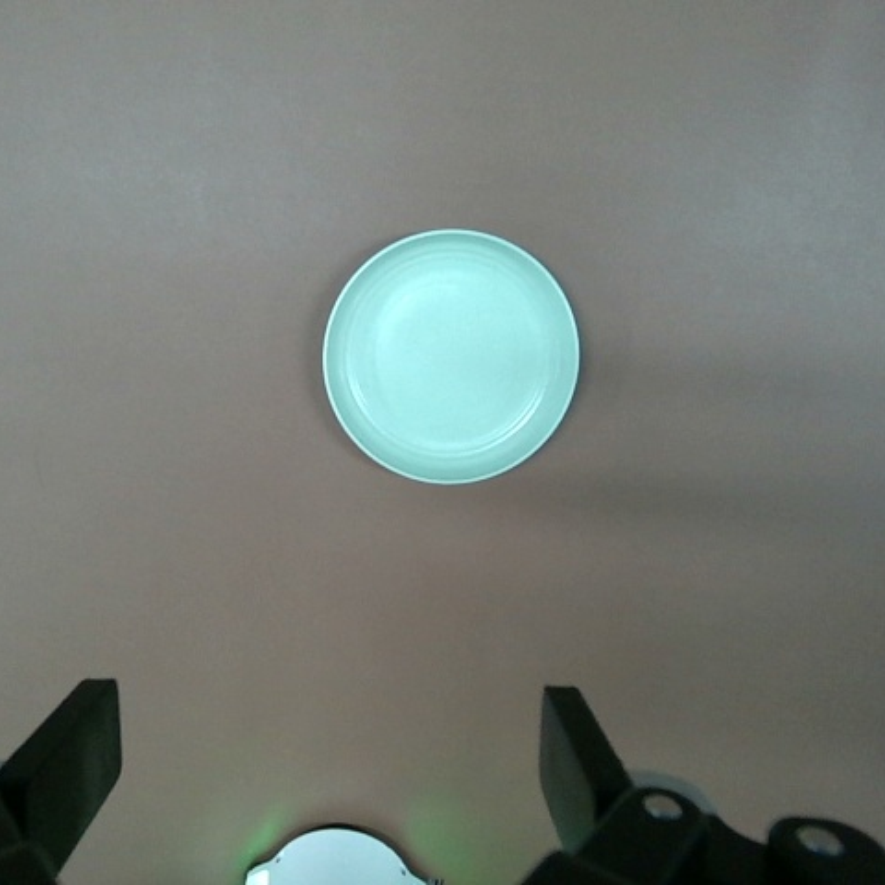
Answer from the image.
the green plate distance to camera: 22.8 in
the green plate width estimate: 7.9 in
